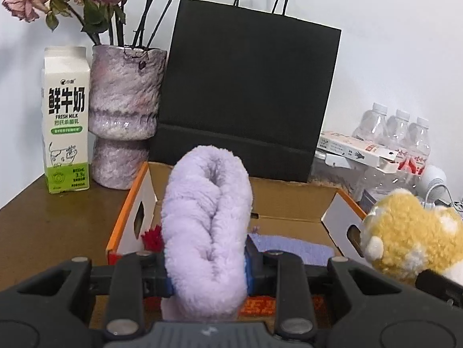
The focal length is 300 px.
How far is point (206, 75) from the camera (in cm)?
43.2
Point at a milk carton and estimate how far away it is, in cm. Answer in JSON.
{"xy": [67, 70], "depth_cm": 39.1}
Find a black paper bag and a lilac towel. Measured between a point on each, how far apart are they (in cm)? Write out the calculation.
Black paper bag: pixel (248, 78), depth ≈ 43.0 cm
Lilac towel: pixel (206, 206), depth ≈ 12.6 cm
Gap across the image ≈ 16.1 cm
Depth gap = 43.0 − 12.6 = 30.4 cm
Straight-line distance = √(gap across the image² + depth gap²) = √(16.1² + 30.4²) = 34.4 cm
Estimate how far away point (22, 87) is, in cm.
55.1
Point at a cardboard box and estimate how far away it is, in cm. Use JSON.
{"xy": [319, 215], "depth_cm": 49.5}
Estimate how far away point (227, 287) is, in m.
0.099
